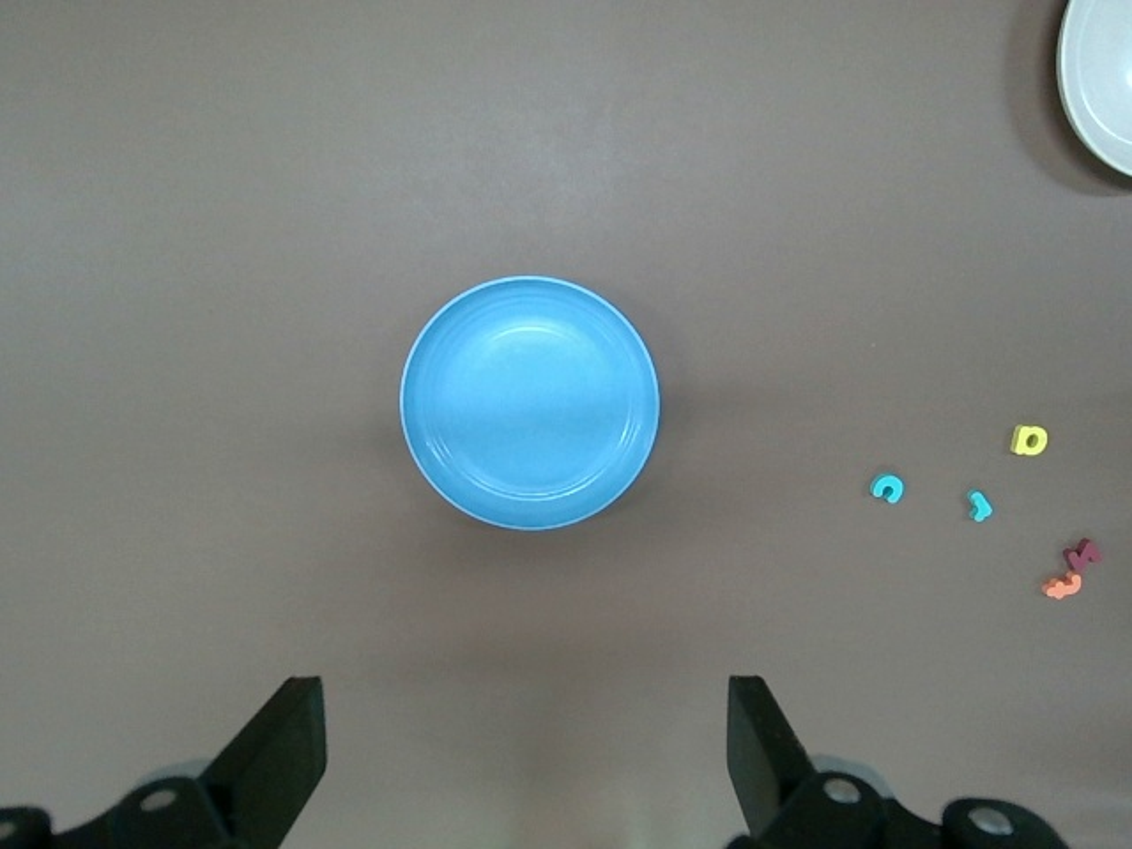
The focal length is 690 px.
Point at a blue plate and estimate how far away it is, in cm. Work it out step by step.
Pixel: (529, 402)
Opposite edges: (400, 403), (660, 403)
Apparent span = 660 − 400 = 260 px
Real span ≈ 19.8 cm
Depth = focal length × real span ÷ apparent span = 690 × 19.8 ÷ 260 = 52.5 cm
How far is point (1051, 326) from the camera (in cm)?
54.5
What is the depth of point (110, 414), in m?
0.538
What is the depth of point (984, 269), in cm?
53.3
